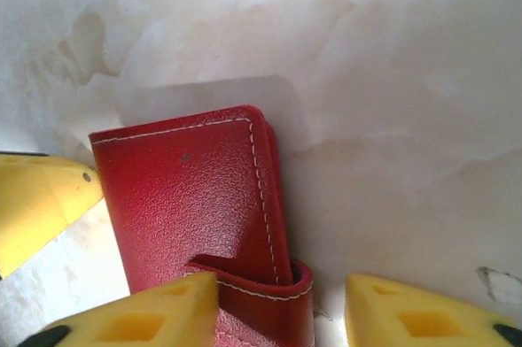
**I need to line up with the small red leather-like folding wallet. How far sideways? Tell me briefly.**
Estimate: 25 millimeters to the left.

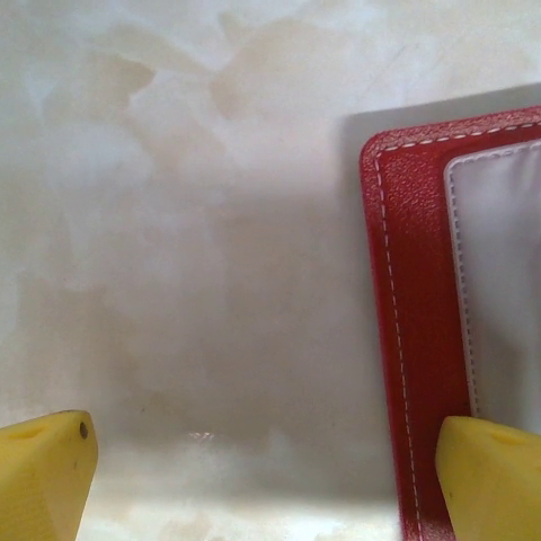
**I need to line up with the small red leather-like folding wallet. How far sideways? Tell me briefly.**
Estimate: 46 millimeters to the right.

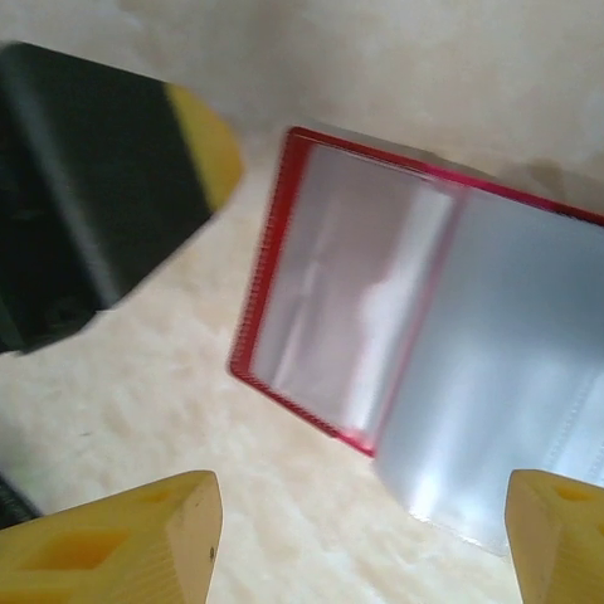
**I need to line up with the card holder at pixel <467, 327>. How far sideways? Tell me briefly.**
Estimate: 35 millimeters to the right.

